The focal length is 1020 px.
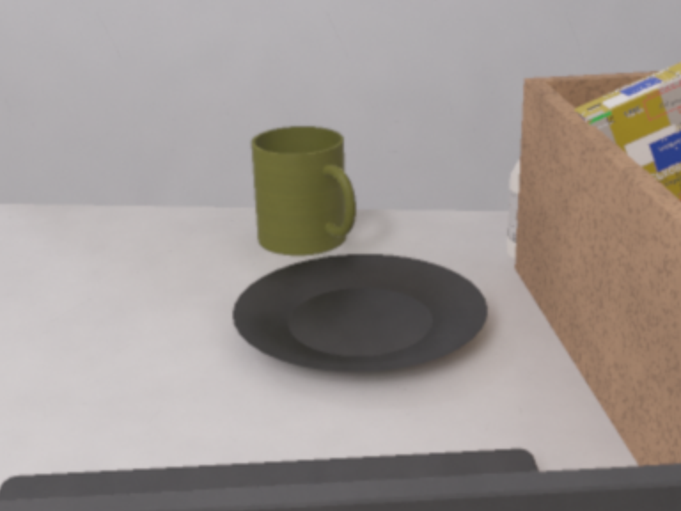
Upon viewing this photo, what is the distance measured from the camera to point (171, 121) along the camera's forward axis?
4.486ft

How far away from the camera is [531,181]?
0.823 metres

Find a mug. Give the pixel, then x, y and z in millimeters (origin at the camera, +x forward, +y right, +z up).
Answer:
(302,190), at (905, -34, 57)

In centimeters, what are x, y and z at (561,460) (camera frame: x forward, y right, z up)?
(63.8, 13.9, -12.9)

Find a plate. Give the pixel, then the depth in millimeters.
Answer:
[360,313], 818 millimeters

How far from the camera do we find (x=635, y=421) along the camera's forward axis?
63.0cm

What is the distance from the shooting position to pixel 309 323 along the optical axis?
0.804 metres

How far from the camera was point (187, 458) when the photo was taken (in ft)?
2.140

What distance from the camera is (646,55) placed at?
126.5 centimetres

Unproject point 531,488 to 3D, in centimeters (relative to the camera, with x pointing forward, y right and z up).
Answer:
(29.8, 5.6, -6.8)

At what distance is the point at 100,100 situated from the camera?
1366 mm

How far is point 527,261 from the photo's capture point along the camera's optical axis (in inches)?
33.47
